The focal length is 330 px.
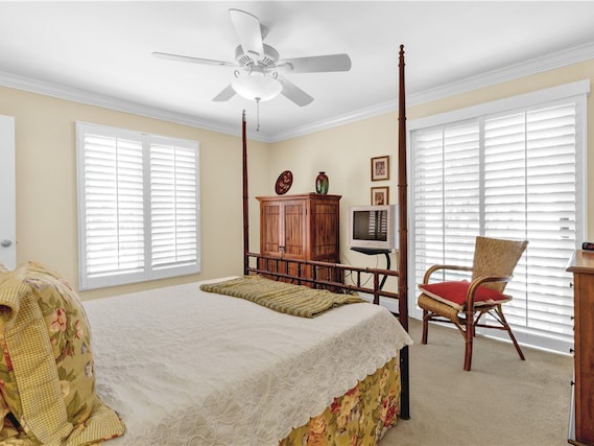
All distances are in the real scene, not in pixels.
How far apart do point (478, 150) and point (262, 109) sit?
8.00 feet

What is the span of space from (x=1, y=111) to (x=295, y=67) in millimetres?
2796

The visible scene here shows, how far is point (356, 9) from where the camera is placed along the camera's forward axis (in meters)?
2.08

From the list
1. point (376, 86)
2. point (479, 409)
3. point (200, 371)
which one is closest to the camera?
point (200, 371)

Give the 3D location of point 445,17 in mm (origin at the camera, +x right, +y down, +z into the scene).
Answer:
(981, -1357, 2137)

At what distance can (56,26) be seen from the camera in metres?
2.30

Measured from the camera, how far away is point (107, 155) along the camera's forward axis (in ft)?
12.1

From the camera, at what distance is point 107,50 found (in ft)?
8.56

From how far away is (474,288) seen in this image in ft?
8.00

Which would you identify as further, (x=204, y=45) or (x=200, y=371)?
(x=204, y=45)

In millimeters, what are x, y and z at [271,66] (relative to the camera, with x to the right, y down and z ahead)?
(-167, -1067, 2255)

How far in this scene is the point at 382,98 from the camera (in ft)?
12.0

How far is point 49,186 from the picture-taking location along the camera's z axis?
3349mm

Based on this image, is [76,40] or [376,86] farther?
[376,86]

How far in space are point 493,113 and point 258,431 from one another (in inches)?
127

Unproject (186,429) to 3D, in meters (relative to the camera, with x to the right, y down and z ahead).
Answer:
(-0.30, 0.57, 0.93)

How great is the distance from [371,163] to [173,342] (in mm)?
3230

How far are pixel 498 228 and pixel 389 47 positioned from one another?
6.20ft

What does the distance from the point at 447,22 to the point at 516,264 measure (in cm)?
191

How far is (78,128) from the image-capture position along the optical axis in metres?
3.49

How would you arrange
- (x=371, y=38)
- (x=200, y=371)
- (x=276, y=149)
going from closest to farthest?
(x=200, y=371) < (x=371, y=38) < (x=276, y=149)

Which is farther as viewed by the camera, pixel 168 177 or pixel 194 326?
pixel 168 177

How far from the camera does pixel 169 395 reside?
100 cm
